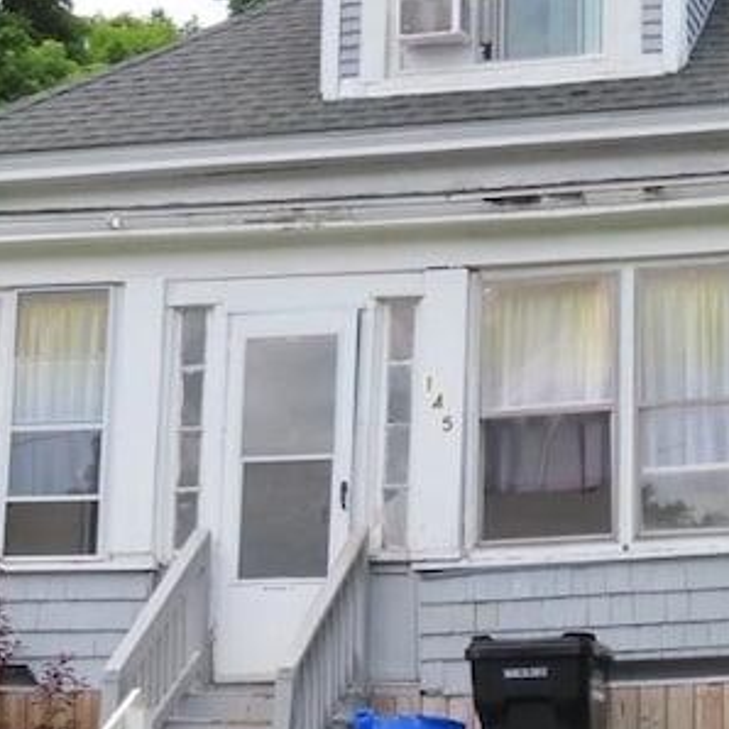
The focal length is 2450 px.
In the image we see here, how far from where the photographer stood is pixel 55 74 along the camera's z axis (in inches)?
1389

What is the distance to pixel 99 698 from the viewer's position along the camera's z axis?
14.2 meters

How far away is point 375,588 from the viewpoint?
1424 centimetres

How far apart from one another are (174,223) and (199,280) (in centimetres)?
37

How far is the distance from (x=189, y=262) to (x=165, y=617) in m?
2.43

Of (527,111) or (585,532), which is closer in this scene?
(585,532)

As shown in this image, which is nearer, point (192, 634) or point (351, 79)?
point (192, 634)

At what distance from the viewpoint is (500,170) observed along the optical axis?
655 inches

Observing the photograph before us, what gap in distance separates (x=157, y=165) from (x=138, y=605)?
3885 millimetres

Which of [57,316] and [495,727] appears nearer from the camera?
[495,727]

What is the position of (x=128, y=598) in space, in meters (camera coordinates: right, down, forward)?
(-1.40, 1.39, 14.62)

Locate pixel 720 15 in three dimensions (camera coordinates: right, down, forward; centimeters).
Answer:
(257, -251, 1773)

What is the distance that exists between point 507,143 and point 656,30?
4.57 feet

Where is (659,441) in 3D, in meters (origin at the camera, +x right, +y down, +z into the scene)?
(1.69, 0.44, 14.05)

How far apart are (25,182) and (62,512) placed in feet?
11.1

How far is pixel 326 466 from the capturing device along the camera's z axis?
14657 millimetres

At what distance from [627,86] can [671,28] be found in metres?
0.56

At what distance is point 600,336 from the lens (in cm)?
1430

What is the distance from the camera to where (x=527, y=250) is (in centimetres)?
1439

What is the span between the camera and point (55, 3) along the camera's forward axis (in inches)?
1510

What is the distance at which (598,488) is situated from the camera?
14.1 meters
